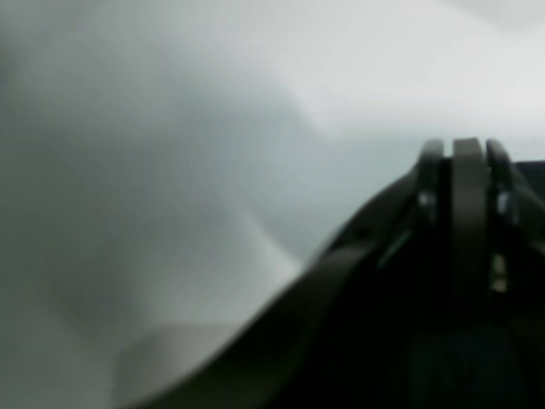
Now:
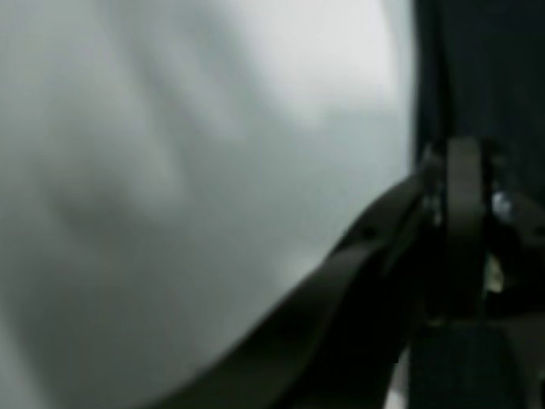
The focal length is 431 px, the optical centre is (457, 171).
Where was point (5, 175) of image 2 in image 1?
out of view
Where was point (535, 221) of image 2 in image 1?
on the gripper
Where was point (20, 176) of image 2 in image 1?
out of view
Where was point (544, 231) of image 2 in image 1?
on the gripper
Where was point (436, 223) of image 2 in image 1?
on the gripper
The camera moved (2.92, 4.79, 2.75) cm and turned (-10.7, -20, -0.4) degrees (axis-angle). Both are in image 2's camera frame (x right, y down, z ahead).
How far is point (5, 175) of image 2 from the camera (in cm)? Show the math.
Same point in image 1: out of view, so can't triangulate
Depth ~ 23.1 cm
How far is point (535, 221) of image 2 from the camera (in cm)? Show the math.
Same point in image 1: it moves with the camera, so can't triangulate
Depth ~ 9.1 cm
